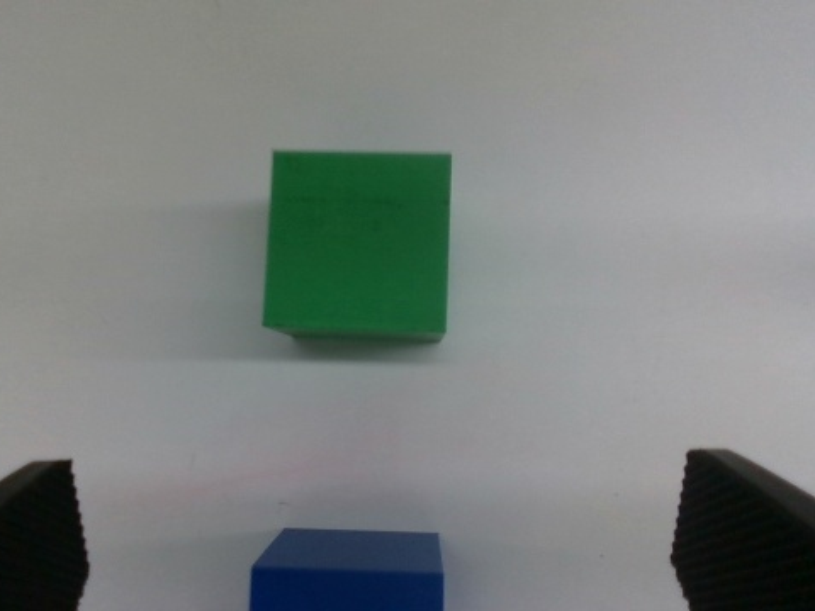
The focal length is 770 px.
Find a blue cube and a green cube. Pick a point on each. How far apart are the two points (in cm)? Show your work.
Blue cube: at (347, 571), depth ≈ 19.4 cm
Green cube: at (360, 246), depth ≈ 20.0 cm
Offset in the image plane ≈ 8.2 cm
Depth offset = 20.0 - 19.4 = 0.6 cm
Straight-line distance = sqrt(offset in the image plane^2 + depth offset^2) = sqrt(8.2^2 + 0.6^2) = 8.2 cm
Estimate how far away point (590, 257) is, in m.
0.25
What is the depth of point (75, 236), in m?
0.27
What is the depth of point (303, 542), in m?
0.23
